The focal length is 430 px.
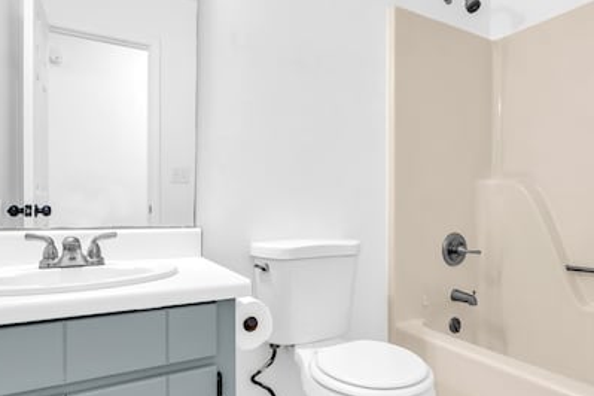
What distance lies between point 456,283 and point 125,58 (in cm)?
171

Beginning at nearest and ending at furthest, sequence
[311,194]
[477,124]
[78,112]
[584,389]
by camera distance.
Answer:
[584,389] < [78,112] < [311,194] < [477,124]

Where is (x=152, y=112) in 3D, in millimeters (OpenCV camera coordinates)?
(-479, -285, 1528)

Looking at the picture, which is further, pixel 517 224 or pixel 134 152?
pixel 517 224

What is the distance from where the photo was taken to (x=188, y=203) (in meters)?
1.55

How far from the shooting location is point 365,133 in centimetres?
193

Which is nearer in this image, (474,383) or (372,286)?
(474,383)

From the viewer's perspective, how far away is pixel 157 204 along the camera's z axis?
152 cm

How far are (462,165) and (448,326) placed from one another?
0.80 m

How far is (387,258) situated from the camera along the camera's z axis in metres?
1.97

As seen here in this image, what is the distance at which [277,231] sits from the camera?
1.72m

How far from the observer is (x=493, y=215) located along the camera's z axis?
2.12m

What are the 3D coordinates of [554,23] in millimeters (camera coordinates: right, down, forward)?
(1210, -816, 1958)

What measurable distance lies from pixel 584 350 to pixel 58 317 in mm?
1881

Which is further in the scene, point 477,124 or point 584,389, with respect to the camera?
point 477,124

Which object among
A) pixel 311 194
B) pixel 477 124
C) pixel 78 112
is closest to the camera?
pixel 78 112

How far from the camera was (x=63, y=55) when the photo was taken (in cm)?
143

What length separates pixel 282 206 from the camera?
68.0 inches

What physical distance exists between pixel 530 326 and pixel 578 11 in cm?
144

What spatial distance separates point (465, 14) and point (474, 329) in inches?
63.9

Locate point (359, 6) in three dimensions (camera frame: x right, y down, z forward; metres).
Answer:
(0.28, -0.84, 1.93)

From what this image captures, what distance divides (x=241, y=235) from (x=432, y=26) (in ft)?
4.45

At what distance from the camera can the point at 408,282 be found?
1958 mm
